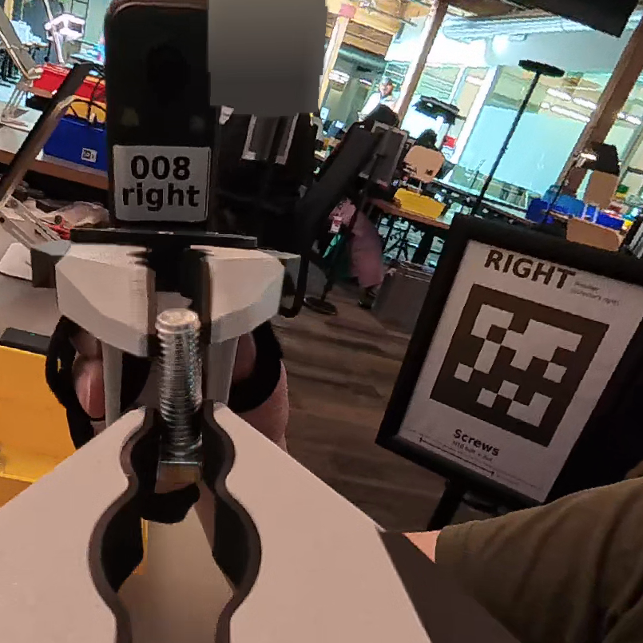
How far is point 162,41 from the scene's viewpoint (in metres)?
0.254

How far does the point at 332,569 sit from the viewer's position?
86 millimetres

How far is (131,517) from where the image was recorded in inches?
3.74

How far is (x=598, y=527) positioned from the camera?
0.419m

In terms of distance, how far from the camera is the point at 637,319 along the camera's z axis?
765mm

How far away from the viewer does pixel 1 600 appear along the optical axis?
7.1 cm

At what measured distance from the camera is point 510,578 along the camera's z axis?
0.422 meters

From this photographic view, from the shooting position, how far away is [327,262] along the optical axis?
5.255 meters
